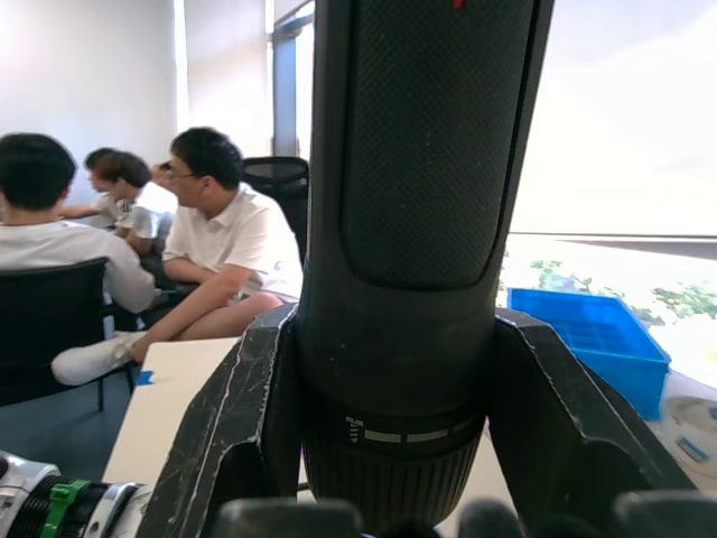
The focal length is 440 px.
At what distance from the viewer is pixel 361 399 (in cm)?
7.5

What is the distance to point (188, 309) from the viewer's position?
1203mm

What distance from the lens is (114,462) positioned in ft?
1.499

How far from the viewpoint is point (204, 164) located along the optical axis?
1271 mm

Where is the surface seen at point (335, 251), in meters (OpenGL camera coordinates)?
(-0.004, 0.002, -0.066)

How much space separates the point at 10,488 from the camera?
0.283 meters

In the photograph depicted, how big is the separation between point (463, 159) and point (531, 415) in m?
0.041

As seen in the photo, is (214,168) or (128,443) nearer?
(128,443)

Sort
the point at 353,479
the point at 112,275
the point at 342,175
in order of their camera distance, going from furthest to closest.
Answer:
1. the point at 112,275
2. the point at 353,479
3. the point at 342,175

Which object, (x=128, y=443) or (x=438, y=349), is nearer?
(x=438, y=349)

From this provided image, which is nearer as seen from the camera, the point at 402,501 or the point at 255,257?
the point at 402,501

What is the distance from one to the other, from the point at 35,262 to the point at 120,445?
2.728 feet

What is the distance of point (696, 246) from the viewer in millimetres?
779

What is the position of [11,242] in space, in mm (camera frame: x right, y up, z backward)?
(-854, 62, -1057)

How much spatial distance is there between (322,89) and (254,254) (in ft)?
4.209

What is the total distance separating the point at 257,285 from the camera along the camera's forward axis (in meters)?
1.337

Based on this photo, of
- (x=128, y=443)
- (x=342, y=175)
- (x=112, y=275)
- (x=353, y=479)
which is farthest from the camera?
(x=112, y=275)

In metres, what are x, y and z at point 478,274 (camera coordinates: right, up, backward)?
(0.018, -0.001, -0.067)

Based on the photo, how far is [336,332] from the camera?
0.071m

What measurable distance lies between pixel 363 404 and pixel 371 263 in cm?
2.6

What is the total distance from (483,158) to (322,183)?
23 mm

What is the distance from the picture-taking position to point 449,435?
0.079 meters

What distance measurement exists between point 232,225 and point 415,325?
1.366 meters
